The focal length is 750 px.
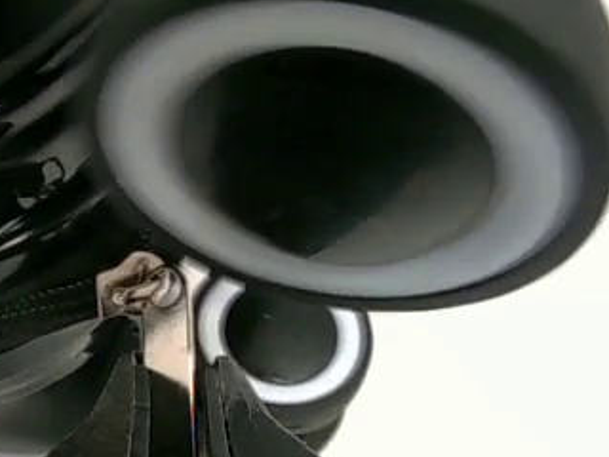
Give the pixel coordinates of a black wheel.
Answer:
(356, 145)

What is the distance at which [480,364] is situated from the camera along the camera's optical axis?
263 mm

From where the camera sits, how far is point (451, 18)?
3.15 inches

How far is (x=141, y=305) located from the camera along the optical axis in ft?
0.472

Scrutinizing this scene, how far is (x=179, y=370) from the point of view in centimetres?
13.4

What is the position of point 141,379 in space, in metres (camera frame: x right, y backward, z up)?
(-0.028, -0.126, -0.026)

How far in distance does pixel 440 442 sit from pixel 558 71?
0.604 ft

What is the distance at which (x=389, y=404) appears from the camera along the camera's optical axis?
25.0 cm

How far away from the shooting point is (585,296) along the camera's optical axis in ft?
0.928

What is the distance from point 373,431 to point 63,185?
140 millimetres

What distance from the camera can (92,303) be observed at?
15.1 centimetres

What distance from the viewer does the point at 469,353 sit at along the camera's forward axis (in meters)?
0.264

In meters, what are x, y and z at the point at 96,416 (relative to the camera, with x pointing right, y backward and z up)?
(-0.031, -0.106, -0.028)
